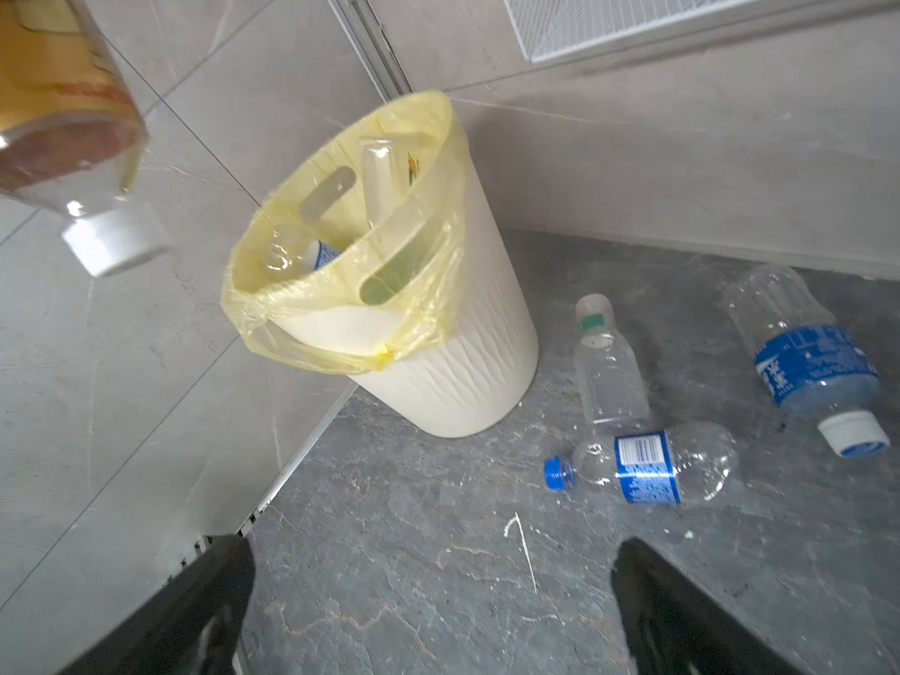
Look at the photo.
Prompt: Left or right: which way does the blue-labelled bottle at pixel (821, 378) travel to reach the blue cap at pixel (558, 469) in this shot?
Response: Left.

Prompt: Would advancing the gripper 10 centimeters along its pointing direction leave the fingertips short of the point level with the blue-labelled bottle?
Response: Yes.

